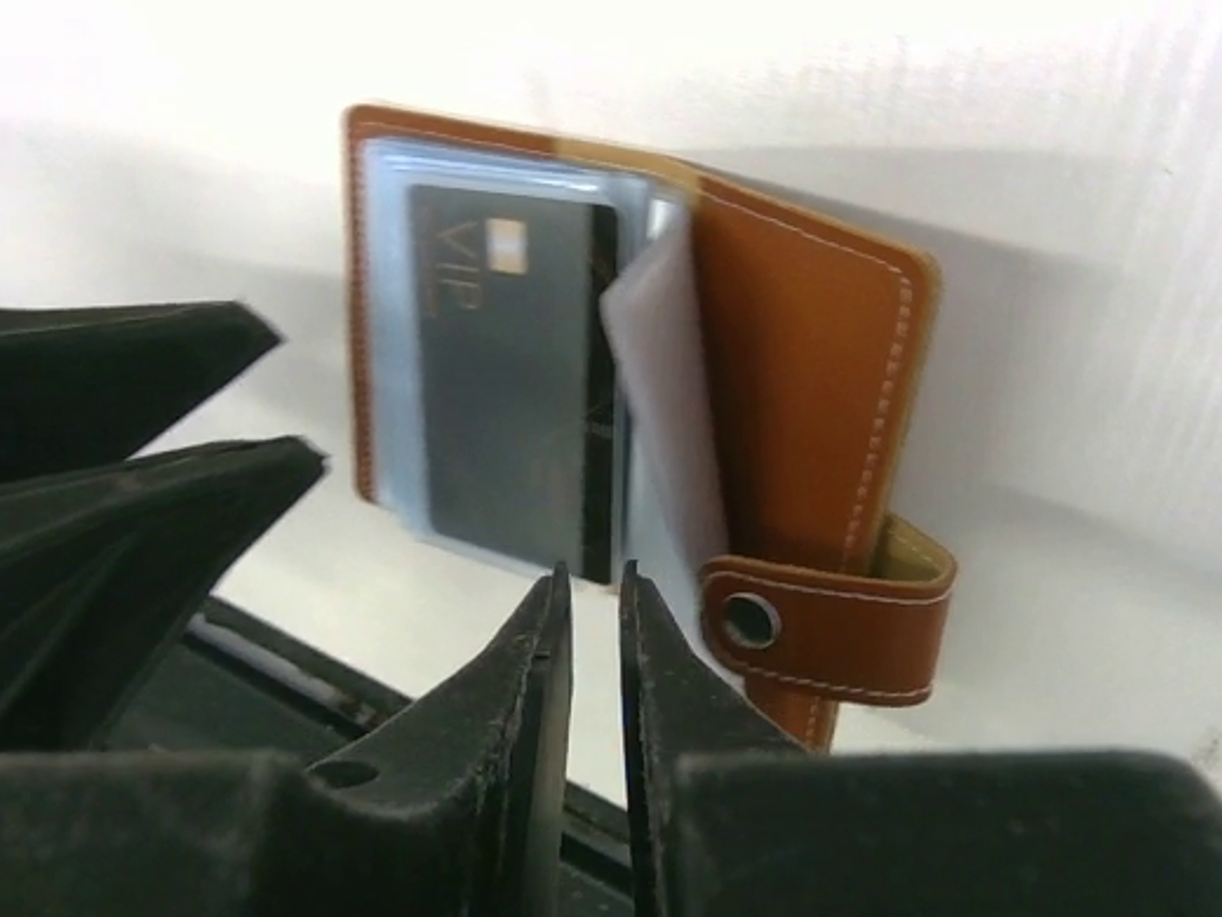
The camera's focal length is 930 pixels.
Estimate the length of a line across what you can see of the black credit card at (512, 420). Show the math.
Real span ≈ 8.3 cm
Edges: (511, 555), (514, 195)
Apparent span = √((514 - 511)² + (555 - 195)²) = 360 px
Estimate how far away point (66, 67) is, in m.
0.265
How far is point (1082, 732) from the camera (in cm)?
18.1
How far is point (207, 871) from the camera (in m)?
0.037
